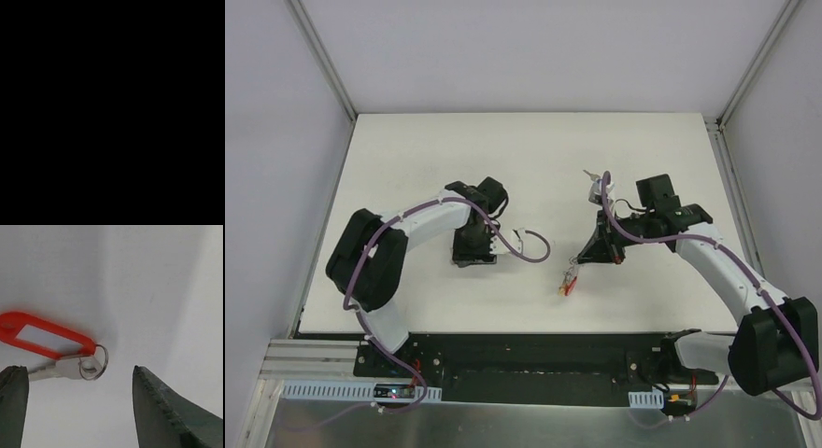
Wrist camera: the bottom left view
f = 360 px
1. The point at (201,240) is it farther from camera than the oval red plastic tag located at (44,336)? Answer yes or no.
No
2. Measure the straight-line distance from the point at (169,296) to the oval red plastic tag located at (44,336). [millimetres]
About 58 mm.
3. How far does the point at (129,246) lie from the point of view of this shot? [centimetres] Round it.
Its depth is about 13 cm.
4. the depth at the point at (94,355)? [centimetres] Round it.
About 17 cm from the camera.
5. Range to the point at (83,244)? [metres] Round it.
Close to 0.12 m.
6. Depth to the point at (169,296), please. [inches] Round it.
The depth is 6 in.
